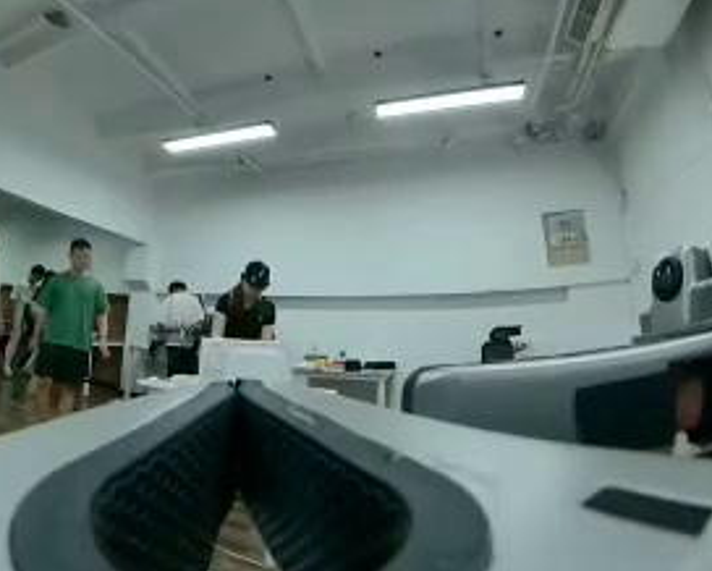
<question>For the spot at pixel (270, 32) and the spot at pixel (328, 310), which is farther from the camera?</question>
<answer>the spot at pixel (328, 310)</answer>
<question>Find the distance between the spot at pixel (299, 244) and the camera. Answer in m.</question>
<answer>approx. 4.56 metres</answer>
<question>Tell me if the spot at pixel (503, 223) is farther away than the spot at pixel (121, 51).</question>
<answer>yes</answer>
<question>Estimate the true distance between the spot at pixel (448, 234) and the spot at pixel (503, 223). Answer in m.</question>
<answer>approx. 0.59 metres</answer>
